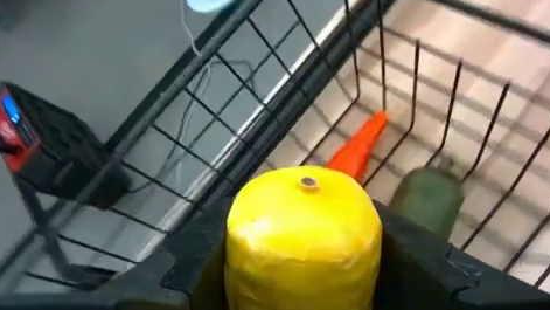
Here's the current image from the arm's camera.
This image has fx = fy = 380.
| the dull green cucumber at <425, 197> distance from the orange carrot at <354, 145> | 0.063 m |
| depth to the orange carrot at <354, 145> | 0.276 m |
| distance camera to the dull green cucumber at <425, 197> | 0.234 m |
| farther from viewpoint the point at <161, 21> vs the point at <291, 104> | the point at <161, 21> |
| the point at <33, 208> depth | 1.589 m |
